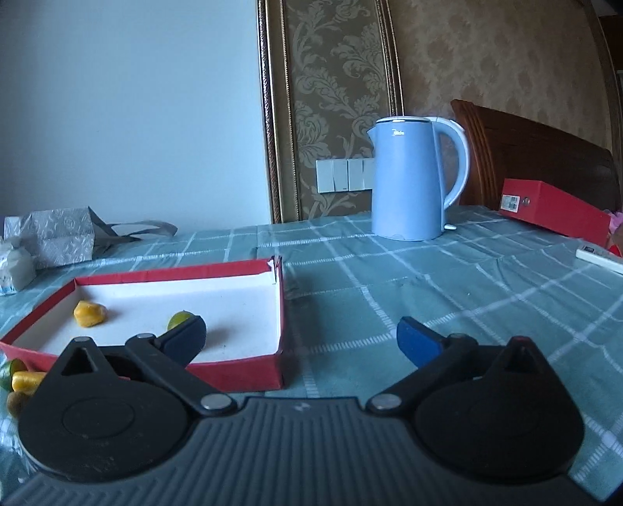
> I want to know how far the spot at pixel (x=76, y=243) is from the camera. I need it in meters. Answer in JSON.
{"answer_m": 0.485}
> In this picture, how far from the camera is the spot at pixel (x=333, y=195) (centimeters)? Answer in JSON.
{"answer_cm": 78.4}
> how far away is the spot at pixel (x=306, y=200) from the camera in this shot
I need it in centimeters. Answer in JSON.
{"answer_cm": 77.4}
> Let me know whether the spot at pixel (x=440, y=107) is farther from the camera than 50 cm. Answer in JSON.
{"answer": true}
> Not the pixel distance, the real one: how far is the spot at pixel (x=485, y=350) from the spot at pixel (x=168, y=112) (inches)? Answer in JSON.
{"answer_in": 33.6}
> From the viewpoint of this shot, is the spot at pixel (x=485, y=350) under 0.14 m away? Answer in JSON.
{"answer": true}
